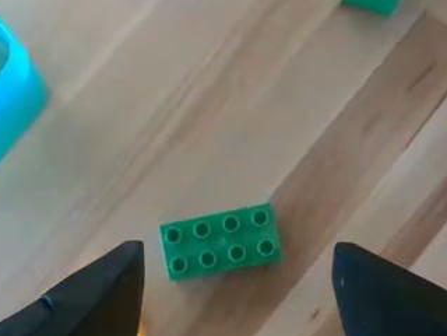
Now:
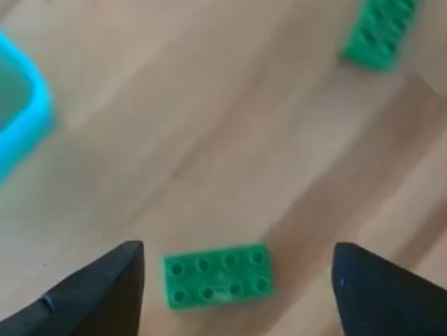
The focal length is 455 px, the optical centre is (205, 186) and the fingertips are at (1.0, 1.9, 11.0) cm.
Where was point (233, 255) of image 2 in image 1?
[235, 217]
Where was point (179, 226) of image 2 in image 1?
[180, 192]
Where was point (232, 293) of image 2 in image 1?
[234, 258]
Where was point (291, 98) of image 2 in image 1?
[289, 52]
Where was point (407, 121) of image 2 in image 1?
[421, 64]
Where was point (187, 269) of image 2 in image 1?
[184, 235]
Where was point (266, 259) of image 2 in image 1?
[270, 219]
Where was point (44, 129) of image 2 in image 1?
[33, 102]
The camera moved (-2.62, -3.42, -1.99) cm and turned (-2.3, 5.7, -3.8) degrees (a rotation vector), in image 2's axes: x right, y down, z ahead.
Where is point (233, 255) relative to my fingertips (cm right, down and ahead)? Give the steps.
Same point in image 1: (235, 217)
Lens distortion: small
Without the rotation = (235, 217) rotated by (2.3, -5.7, 3.8) degrees = (188, 199)
Parallax in y = 199 - 255 = -56 px
Pixels from centre = 199 - 186 = 13 px
Depth = (focal length × move down - pixels from centre × move ahead) / parallax = (455 × (-3.42) - 13 × (-1.99)) / (-56) = (-1556.1 - (-25.87)) / (-56) = -1530.23 / (-56) = 27.3 cm
Right of the camera = (x - centre x) × depth / focal length = (233 - 205) × 27.3 / 455 = 1.7 cm
Down from the camera = (y - centre y) × depth / focal length = (255 - 186) × 27.3 / 455 = 4.1 cm
From the fingertips = (right, down, depth) - fingertips = (1.7, 4.1, 27.3) - (1.0, 1.9, 11.0) = (0.7, 2.2, 16.3) cm
Would the fingertips close on that exact spot? no
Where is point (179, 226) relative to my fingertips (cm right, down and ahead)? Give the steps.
Same point in image 1: (180, 192)
Lens distortion: small
Without the rotation = (180, 192) rotated by (2.3, -5.7, 3.8) degrees = (134, 170)
Parallax in y = 170 - 226 = -56 px
Pixels from centre = 170 - 186 = -16 px
Depth = (focal length × move down - pixels from centre × move ahead) / parallax = (455 × (-3.42) - (-16) × (-1.99)) / (-56) = (-1556.1 - 31.84) / (-56) = -1587.94 / (-56) = 28.4 cm
Right of the camera = (x - centre x) × depth / focal length = (179 - 205) × 28.4 / 455 = -1.6 cm
Down from the camera = (y - centre y) × depth / focal length = (226 - 186) × 28.4 / 455 = 2.5 cm
From the fingertips = (right, down, depth) - fingertips = (-1.6, 2.5, 28.4) - (1.0, 1.9, 11.0) = (-2.6, 0.6, 17.4) cm
Would the fingertips close on that exact spot? no
